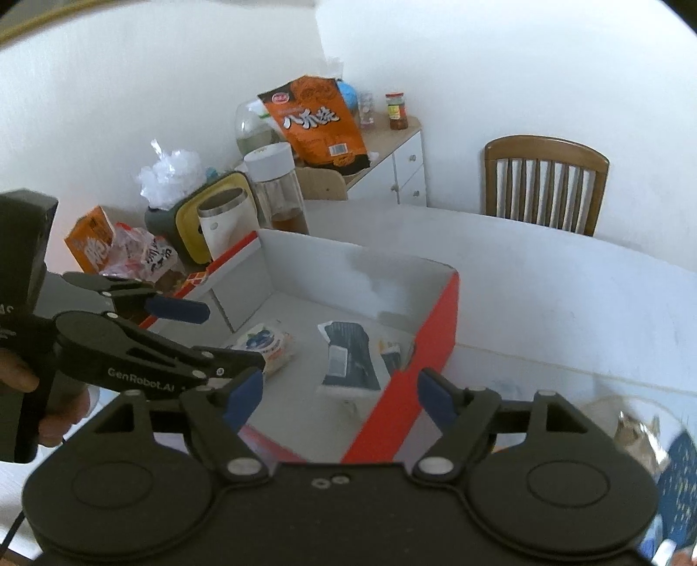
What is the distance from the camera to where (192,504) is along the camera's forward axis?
1.67 inches

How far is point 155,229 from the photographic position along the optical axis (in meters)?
0.520

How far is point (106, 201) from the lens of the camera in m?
0.530

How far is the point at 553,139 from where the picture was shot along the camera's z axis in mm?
776

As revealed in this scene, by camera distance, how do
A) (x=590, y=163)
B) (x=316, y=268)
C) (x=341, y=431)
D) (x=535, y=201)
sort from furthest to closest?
(x=535, y=201) > (x=590, y=163) > (x=316, y=268) > (x=341, y=431)

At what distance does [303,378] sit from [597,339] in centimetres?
36.5

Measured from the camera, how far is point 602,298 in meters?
0.348

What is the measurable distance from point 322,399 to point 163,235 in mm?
411

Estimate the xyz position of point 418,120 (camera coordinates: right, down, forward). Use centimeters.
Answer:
(27.4, -64.3, 103.0)

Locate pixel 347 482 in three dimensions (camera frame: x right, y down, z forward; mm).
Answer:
(1, 34, 53)

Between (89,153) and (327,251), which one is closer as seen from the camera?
(327,251)

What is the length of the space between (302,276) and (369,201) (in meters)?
0.309

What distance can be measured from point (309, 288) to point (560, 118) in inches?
39.37

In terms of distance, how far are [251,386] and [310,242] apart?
282mm

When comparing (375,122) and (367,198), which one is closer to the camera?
(367,198)

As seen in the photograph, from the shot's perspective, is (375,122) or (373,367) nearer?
(373,367)

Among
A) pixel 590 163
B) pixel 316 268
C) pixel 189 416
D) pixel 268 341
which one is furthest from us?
pixel 590 163

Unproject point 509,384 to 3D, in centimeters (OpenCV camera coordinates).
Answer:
(17.5, 9.1, 30.1)

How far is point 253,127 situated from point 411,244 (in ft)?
1.675

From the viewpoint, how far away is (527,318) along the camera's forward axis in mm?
359

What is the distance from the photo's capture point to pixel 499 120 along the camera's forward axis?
88.5 centimetres

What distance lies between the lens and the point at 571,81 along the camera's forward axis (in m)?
0.652

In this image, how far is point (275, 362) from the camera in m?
0.352
